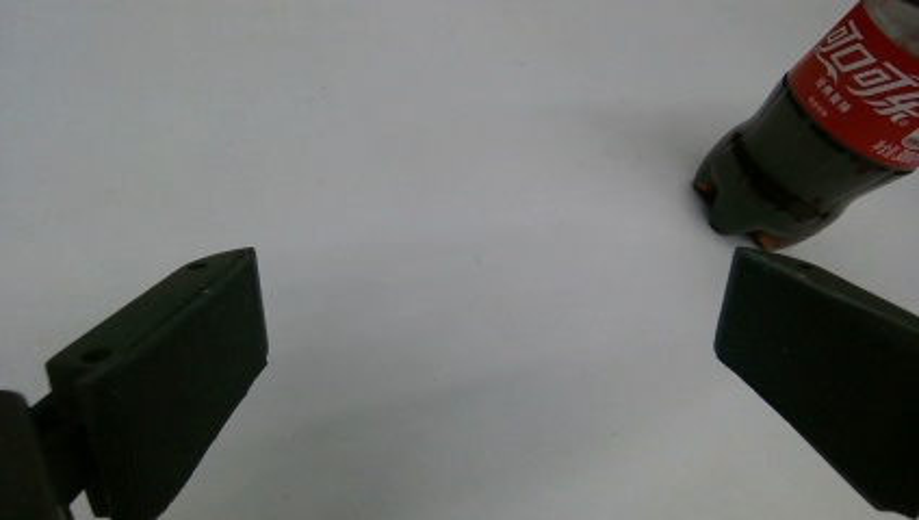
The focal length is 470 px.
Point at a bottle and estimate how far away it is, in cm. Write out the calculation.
Location: (824, 146)
Edge pixels: (781, 80), (884, 183)
Size in pixels = √((884 − 781)² + (183 − 80)²) = 146 px
Physical size ≈ 5.6 cm
Distance = focal length × physical size ÷ size in pixels = 470 × 5.6 ÷ 146 = 18.0 cm
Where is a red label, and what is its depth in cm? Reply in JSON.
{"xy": [852, 81], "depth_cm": 16.7}
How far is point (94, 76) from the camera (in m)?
0.17
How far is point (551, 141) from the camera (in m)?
0.23
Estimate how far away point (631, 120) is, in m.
0.26
